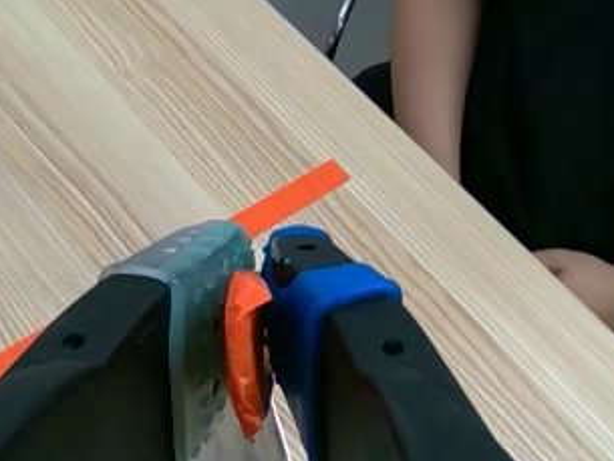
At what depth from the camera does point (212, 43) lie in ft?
1.89

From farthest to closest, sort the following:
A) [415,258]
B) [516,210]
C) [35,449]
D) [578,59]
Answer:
1. [516,210]
2. [578,59]
3. [415,258]
4. [35,449]

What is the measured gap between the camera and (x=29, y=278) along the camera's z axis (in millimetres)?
445

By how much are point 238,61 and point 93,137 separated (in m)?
0.13

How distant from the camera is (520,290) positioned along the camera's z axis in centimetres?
51.5

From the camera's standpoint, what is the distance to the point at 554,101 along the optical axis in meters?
0.65

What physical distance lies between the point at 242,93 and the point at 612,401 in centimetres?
32.0

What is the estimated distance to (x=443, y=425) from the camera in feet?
0.25

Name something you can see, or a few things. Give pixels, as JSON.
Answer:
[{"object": "plate", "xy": [216, 431]}]

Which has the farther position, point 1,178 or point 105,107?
point 105,107

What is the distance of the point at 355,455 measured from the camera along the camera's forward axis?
92mm

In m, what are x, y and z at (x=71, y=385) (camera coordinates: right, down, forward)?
(-0.024, 0.016, 0.081)

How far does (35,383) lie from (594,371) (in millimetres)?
469

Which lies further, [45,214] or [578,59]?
[578,59]

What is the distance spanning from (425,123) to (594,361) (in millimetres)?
306

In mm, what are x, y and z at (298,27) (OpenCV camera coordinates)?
(-11, -282, 1097)

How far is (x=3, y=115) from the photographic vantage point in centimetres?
50.3

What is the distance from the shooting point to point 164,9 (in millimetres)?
587
